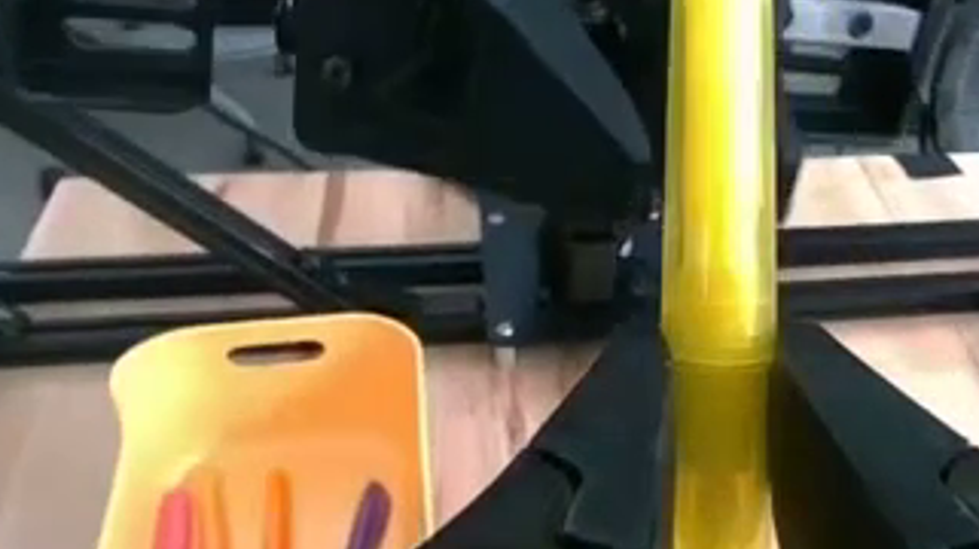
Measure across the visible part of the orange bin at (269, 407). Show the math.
Real span ≈ 14.3 cm
Edge pixels: (121, 450), (426, 438)
Span in the image = sqrt((426 - 121)^2 + (450 - 438)^2) = 305 px
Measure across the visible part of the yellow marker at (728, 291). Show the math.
Real span ≈ 1.1 cm
Edge pixels: (663, 291), (773, 291)
Span in the image = 773 - 663 = 110 px
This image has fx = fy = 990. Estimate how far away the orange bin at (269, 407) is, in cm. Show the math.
Depth = focal length * real span / span in the image = 990 * 14.3 / 305 = 46.4 cm
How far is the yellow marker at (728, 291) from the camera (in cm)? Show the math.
Depth = focal length * real span / span in the image = 990 * 1.1 / 110 = 9.9 cm
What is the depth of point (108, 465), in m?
0.512
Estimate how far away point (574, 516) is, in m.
0.064
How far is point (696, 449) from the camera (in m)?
0.097
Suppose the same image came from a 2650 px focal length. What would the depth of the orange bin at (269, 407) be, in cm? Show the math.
Depth = focal length * real span / span in the image = 2650 * 14.3 / 305 = 124.2 cm
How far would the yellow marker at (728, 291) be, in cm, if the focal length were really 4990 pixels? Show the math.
Depth = focal length * real span / span in the image = 4990 * 1.1 / 110 = 49.9 cm
